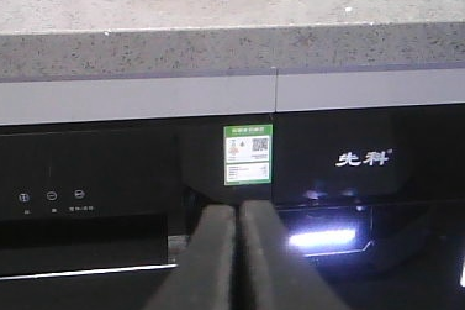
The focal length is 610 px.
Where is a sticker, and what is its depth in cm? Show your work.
Location: (247, 142)
Edge pixels: (225, 155), (270, 155)
Apparent span = 270 - 225 = 45 px
True span ~ 4.2 cm
Distance = focal length * true span / apparent span = 610 * 4.2 / 45 = 56.9 cm
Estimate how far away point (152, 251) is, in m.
0.60
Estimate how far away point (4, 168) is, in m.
0.54
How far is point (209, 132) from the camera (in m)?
0.55
